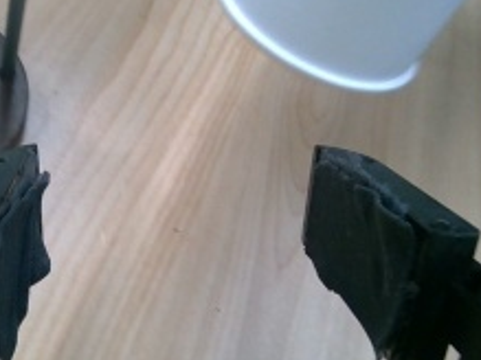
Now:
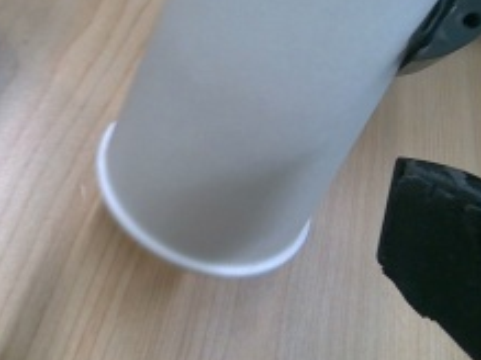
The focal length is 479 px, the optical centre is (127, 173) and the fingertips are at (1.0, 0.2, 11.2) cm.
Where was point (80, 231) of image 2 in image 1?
[99, 276]
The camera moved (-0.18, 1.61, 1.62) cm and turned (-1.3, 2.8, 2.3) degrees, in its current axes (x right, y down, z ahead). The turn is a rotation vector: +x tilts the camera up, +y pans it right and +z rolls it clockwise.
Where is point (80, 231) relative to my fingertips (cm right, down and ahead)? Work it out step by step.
Same point in image 1: (99, 276)
Lens distortion: small
With the camera's turn undone = (99, 276) rotated by (1.3, -2.8, -2.3) degrees = (80, 267)
Shift in y = 267 − 231 = 36 px
Pixels from centre = 267 − 173 = 94 px
Depth = (focal length × move down − pixels from centre × move ahead) ÷ shift = (479 × 1.61 − 94 × 1.62) ÷ 36 = (771.19 − 152.28) ÷ 36 = 618.91 ÷ 36 = 17.2 cm
Right of the camera = (x − centre x) × depth ÷ focal length = (80 − 127) × 17.2 ÷ 479 = -1.7 cm
Down from the camera = (y − centre y) × depth ÷ focal length = (231 − 173) × 17.2 ÷ 479 = 2.1 cm
Offset = (right, down, depth) − fingertips = (-1.7, 2.1, 17.2) − (1.0, 0.2, 11.2) = (-2.7, 1.9, 6.0) cm
Is that point where the fingertips would close? no
